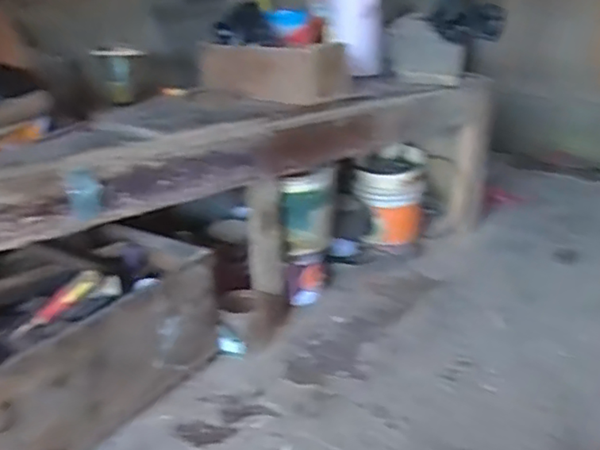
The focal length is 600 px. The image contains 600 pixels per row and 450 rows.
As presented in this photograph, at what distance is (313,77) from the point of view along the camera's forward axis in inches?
43.96

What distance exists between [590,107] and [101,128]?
1.954 metres

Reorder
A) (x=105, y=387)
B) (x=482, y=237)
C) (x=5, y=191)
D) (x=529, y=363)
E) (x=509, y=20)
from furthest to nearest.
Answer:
(x=509, y=20) → (x=482, y=237) → (x=529, y=363) → (x=105, y=387) → (x=5, y=191)

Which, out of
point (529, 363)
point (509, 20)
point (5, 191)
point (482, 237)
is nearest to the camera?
point (5, 191)

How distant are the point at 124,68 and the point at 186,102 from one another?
149mm

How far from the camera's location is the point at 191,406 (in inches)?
41.55

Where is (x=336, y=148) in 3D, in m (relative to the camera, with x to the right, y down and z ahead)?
(0.075, -0.154, 1.198)

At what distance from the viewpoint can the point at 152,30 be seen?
1.332 metres

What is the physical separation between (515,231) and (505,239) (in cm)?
6.5

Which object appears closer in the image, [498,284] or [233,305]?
[233,305]

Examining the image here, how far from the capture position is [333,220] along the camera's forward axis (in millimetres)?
1314

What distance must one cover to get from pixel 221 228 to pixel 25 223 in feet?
1.799

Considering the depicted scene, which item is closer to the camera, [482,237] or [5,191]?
[5,191]

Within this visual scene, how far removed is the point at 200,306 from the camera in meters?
1.072

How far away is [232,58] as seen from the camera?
118.0cm

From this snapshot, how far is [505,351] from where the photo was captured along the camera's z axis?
1146mm

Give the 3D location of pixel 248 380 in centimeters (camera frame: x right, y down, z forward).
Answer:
(-9.2, 28.3, 110.9)

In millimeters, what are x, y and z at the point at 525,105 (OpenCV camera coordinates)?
(905, -477, 2356)

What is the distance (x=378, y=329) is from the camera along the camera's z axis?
123.2 cm

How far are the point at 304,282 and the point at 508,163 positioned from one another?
3.572 ft

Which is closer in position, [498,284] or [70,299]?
[70,299]

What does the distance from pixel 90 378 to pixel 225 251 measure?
0.417m

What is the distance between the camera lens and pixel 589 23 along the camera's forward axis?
7.057 feet
